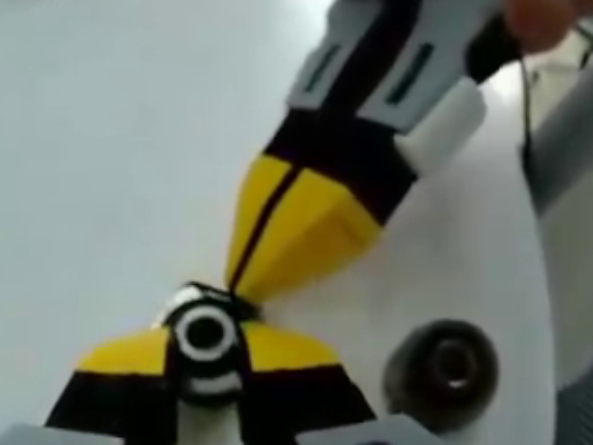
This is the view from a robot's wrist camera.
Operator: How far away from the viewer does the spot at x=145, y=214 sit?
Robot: 0.179 m from the camera.
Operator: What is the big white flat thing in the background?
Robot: It looks like a tabletop.
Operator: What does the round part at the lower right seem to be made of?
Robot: It seems to be made of dark metal.
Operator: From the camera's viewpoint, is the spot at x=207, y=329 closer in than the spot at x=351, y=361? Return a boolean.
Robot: True
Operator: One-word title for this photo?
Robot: Grippers
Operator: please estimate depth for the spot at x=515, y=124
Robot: Its depth is about 0.255 m.
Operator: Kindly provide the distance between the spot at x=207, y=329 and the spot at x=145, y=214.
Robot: About 0.079 m apart.
